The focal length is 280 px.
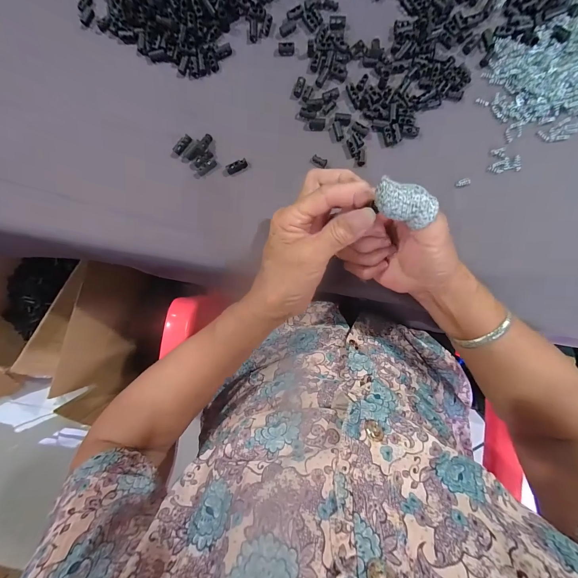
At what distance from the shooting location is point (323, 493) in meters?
0.173

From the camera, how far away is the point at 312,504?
168 mm

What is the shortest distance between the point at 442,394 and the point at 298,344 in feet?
0.582

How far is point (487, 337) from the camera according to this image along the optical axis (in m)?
0.244

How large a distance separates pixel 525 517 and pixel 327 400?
15.5 centimetres

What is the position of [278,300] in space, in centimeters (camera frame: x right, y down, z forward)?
(-0.8, 0.9, 21.5)

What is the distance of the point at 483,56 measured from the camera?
0.985ft

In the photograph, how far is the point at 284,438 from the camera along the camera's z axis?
209mm

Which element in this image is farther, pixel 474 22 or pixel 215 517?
pixel 474 22

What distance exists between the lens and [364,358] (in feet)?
0.934

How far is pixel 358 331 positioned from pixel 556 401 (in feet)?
0.601

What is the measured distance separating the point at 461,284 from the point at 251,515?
227mm

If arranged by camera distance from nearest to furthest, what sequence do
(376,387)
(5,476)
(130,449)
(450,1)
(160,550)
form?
(160,550) → (376,387) → (130,449) → (450,1) → (5,476)

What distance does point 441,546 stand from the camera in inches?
6.22

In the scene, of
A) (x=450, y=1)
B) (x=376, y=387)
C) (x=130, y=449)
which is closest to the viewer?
(x=376, y=387)

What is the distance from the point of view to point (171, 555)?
0.161m

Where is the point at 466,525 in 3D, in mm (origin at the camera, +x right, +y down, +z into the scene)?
(109, 144, 168)

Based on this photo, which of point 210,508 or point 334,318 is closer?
point 210,508

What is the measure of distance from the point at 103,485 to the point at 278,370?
0.567 feet

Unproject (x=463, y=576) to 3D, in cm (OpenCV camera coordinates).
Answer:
(9.4, 15.5, 14.8)

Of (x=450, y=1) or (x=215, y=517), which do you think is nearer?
(x=215, y=517)

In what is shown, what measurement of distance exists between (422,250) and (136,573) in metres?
0.260

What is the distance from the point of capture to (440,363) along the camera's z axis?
0.362 metres
